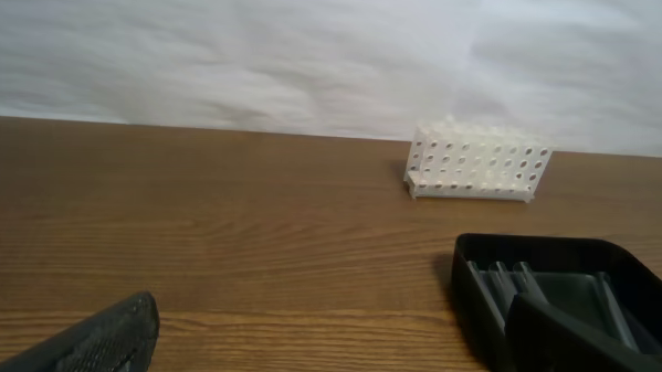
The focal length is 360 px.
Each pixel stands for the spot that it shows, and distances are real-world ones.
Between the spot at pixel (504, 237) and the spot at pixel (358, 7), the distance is 15.5 inches.
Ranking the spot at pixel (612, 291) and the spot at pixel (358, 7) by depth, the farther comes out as the spot at pixel (358, 7).
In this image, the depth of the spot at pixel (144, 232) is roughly 14.5 inches.
